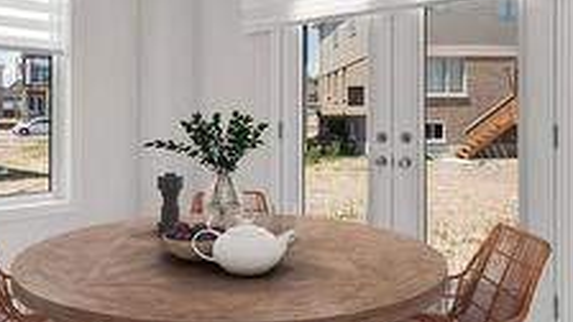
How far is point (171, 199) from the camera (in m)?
2.283
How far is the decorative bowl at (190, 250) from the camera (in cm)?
193.7
